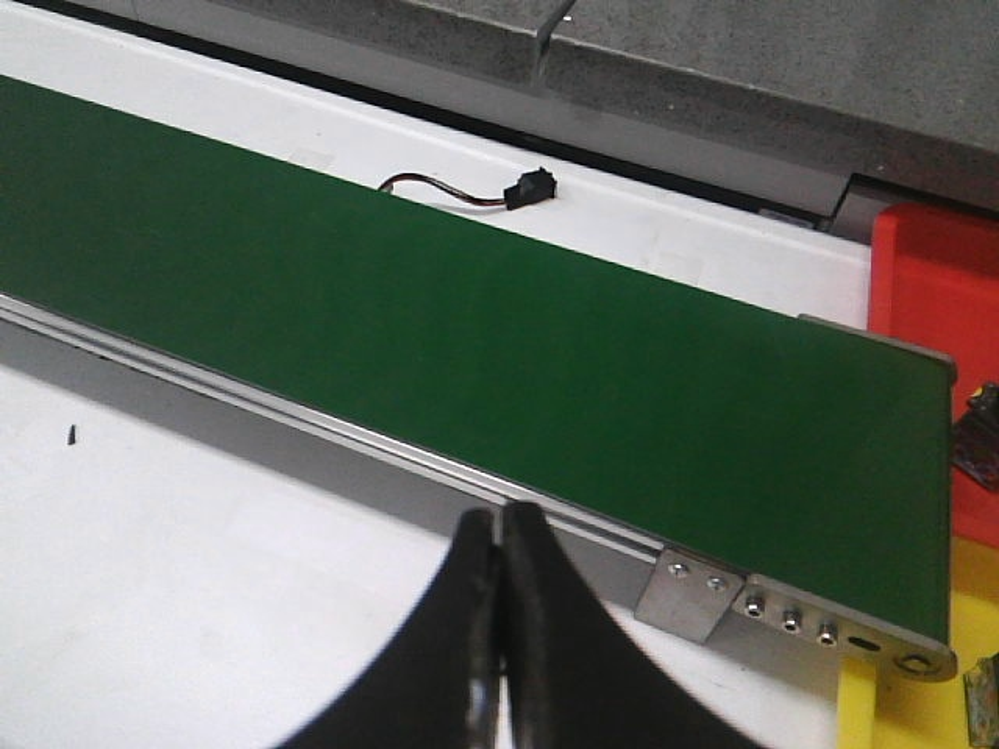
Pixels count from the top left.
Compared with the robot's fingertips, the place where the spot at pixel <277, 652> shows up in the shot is lower.
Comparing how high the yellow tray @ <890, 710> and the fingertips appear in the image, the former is lower.
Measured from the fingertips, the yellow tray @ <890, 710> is 306 millimetres away.
